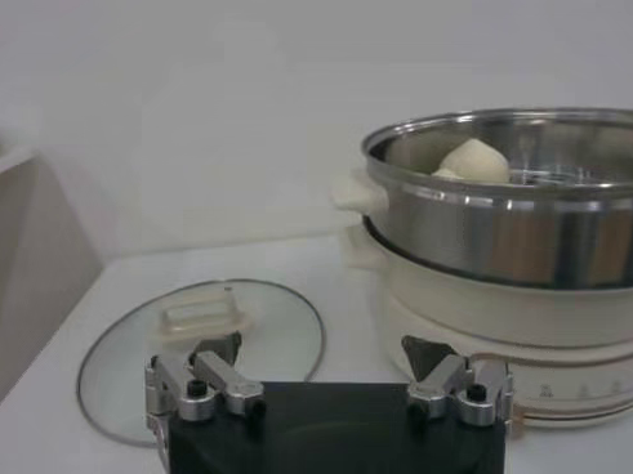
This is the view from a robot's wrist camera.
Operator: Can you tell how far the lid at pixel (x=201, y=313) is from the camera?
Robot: 49.3 cm.
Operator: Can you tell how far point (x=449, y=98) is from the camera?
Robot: 65.9 cm.
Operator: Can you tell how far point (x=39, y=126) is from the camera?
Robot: 63.6 cm.
